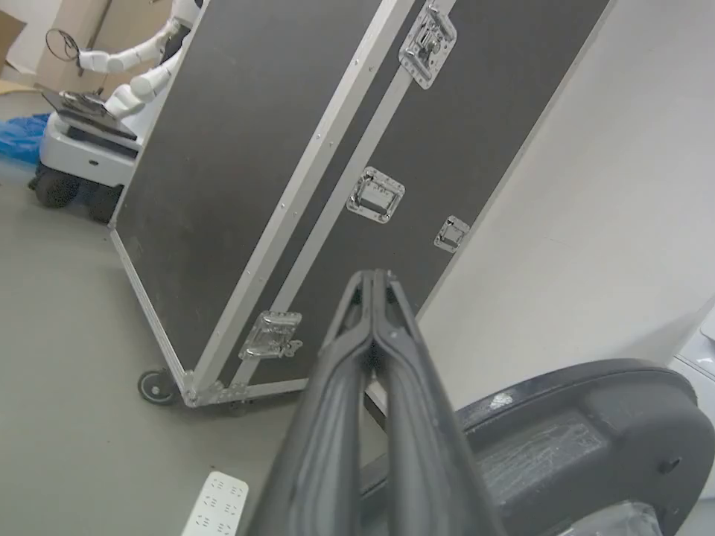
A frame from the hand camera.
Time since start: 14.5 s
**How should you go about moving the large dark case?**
Roll it slowly on its casters, with its latches kept closed.

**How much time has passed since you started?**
14.5 seconds

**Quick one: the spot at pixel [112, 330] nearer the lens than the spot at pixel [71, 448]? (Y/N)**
N

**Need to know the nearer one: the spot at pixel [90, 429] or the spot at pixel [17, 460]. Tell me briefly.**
The spot at pixel [17, 460] sits closer.

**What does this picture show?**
It shows a large dark flight case with metal edges and latches standing on a grey floor, with a gripper in the foreground and a white robot in the background.

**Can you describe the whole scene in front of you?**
The view is tilted, with a big dark case on casters standing beside a white wall on a grey floor. A white wheeled robot with arms and some blue plastic are at the upper left, while a white object with sockets lies on the floor near the bottom. My gripper reaches up from the bottom edge, next to a dark grey rounded container.

